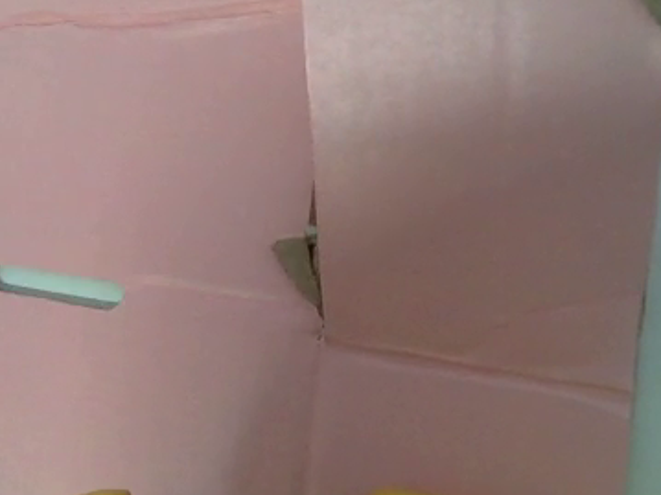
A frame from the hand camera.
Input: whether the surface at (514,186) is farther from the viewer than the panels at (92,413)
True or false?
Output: false
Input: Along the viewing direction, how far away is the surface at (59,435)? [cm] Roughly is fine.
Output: 10 centimetres
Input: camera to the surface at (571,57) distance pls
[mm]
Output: 75 millimetres
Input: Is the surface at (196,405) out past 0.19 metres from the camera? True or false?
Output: false
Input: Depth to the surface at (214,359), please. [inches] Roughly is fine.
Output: 4 inches
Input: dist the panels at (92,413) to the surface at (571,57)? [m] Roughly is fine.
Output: 0.08 metres
